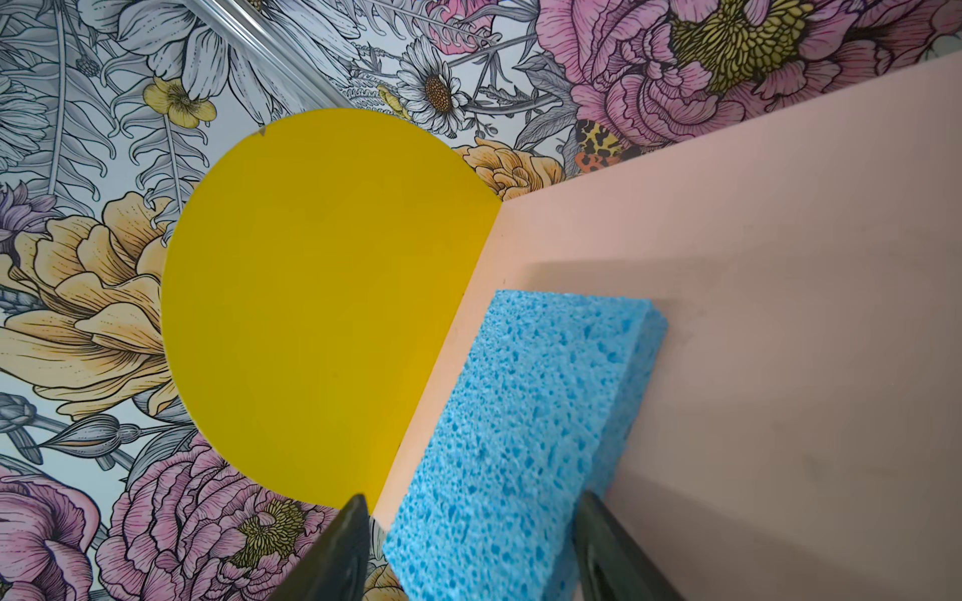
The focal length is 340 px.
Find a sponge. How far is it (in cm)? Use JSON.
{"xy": [539, 414], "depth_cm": 11.7}
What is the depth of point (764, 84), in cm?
31.8
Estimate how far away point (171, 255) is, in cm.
13.1
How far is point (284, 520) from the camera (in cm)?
53.1
